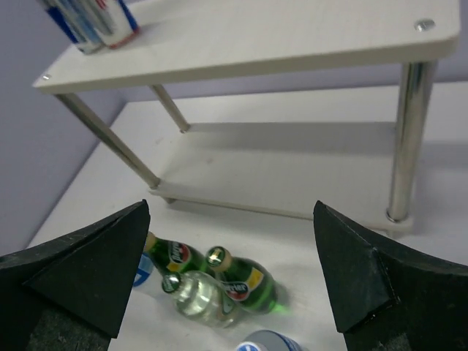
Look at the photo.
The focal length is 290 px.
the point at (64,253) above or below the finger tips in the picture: Below.
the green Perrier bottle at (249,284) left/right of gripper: Right.
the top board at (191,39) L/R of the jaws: Left.
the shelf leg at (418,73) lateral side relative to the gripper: Right.
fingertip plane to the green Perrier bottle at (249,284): 0.044 meters.
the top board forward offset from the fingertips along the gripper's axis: 0.229 meters.
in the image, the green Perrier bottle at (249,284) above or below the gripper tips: Below.
